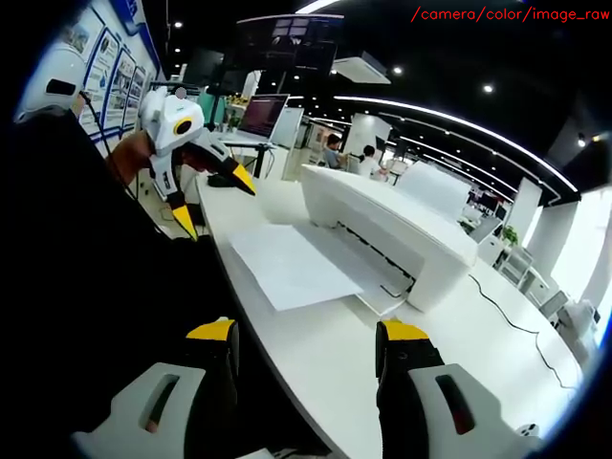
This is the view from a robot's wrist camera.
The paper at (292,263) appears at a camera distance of 288 mm.
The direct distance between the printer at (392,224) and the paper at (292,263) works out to 163 mm.
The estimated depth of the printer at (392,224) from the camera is 291 mm.
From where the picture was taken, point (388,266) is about 391 mm away.
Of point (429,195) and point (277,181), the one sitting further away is point (277,181).
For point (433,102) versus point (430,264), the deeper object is point (433,102).
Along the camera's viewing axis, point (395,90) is 3238 mm out.
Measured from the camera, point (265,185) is 726 mm away.
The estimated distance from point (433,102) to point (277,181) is 4200 mm.
